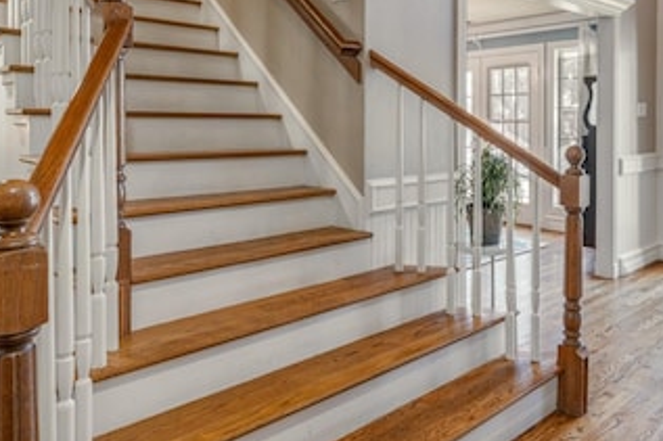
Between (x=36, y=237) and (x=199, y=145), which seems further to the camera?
(x=199, y=145)

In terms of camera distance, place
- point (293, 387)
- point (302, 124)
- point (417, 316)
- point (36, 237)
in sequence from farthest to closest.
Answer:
point (302, 124) → point (417, 316) → point (293, 387) → point (36, 237)

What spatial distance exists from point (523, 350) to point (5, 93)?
8.87ft

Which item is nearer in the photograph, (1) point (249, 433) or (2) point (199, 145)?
(1) point (249, 433)

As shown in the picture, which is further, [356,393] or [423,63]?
[423,63]

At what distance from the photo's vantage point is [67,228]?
1.41m

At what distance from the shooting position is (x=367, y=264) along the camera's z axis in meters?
2.87

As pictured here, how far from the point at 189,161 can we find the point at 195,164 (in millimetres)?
36

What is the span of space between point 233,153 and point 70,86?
815mm

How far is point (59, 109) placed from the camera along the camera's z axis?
233cm

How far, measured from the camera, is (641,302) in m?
4.07

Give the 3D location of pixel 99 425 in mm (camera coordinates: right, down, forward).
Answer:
(-613, 543, 1853)

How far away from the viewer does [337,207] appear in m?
3.06

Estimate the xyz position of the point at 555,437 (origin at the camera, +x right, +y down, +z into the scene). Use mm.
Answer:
(873, 832, 2437)

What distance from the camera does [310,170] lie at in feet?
10.6

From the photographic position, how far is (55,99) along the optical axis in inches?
98.0

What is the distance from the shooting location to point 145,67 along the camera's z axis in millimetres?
3402

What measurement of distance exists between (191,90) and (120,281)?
154 cm

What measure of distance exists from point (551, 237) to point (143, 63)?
15.6ft

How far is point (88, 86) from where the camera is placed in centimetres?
161

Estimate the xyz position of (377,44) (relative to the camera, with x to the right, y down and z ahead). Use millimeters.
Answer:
(227, -846, 2939)

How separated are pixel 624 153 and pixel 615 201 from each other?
393 millimetres

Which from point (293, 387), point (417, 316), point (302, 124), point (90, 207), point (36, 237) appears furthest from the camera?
point (302, 124)
